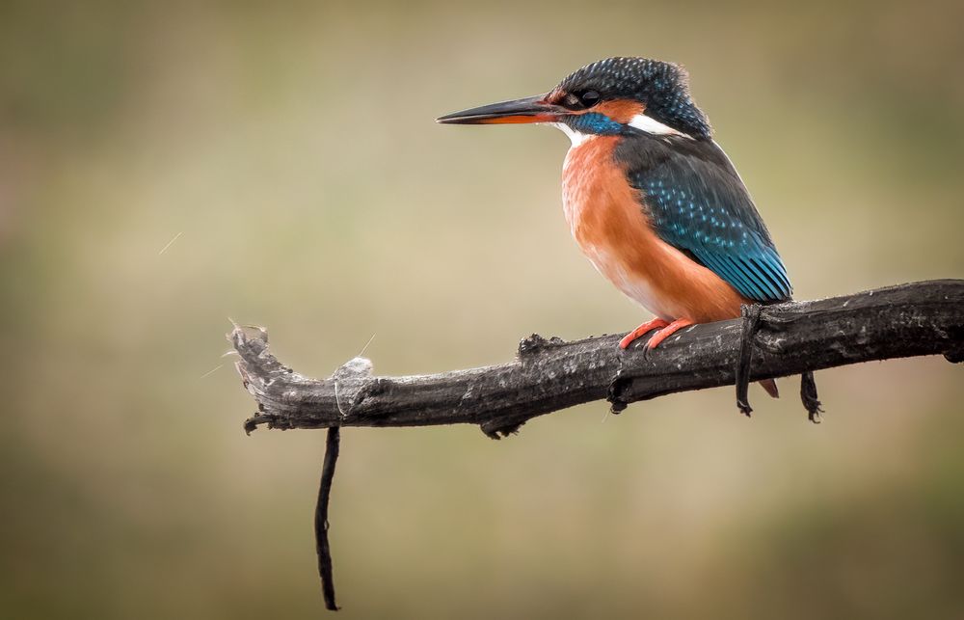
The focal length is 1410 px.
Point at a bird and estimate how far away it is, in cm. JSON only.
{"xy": [654, 196], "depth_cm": 42.4}
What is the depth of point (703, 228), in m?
0.421
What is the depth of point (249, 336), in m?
0.413
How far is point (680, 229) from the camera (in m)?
0.421
